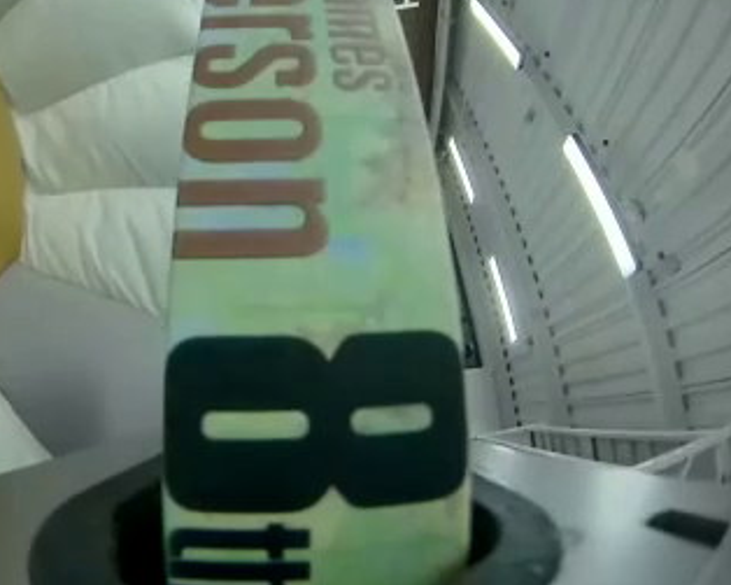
Given the book near (x=294, y=194) and the spot at pixel (x=541, y=57), return the one closer to the camera.
The book near (x=294, y=194)
in the picture how much farther away the spot at pixel (x=490, y=185) is than the spot at pixel (x=213, y=350)
Round it.
Approximately 5.2 m
For the spot at pixel (x=61, y=131) and the spot at pixel (x=497, y=404), whose distance to the camera is larger?
The spot at pixel (x=497, y=404)
How far does the camera sit from the spot at pixel (x=504, y=290)? Round it.
Approximately 5.0 m
What depth would a depth sensor at the camera report for the spot at pixel (x=457, y=78)? Round it.
Approximately 5.4 m
need distance the spot at pixel (x=61, y=131) to the book near (x=294, y=194)
Round it.
Approximately 0.6 m
